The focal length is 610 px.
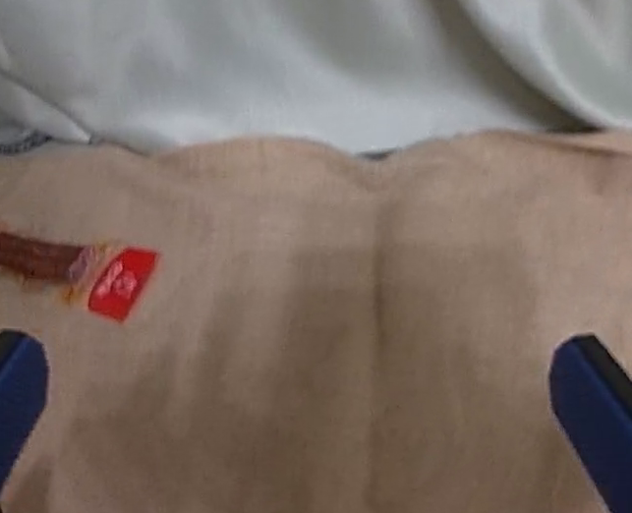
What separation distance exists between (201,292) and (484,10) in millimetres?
177

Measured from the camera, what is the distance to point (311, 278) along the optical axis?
261 mm

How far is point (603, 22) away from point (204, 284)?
218mm

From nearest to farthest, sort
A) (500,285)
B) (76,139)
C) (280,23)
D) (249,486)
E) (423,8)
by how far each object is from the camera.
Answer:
1. (249,486)
2. (500,285)
3. (423,8)
4. (280,23)
5. (76,139)

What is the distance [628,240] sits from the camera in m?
0.236

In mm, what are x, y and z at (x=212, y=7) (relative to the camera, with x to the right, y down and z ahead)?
(-58, -139, 316)

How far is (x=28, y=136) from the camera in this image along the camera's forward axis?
383 mm

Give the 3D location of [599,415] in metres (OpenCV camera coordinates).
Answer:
(0.048, 0.028, 0.093)

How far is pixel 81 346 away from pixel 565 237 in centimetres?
21.7

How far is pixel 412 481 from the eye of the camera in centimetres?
19.2

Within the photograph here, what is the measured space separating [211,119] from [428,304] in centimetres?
18.5

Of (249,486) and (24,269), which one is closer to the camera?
(249,486)

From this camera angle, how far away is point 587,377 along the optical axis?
9.8 cm

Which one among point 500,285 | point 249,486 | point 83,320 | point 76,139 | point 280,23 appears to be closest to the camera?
point 249,486

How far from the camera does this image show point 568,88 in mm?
256

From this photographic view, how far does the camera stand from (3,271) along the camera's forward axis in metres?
0.294

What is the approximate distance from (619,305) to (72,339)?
23.3 cm

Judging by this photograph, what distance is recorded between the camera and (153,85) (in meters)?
0.348

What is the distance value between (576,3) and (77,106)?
29.9 cm

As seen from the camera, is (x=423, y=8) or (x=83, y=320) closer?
(x=83, y=320)

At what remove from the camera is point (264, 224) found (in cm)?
28.7

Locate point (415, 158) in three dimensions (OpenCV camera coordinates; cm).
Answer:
(5.0, -4.9, 29.9)
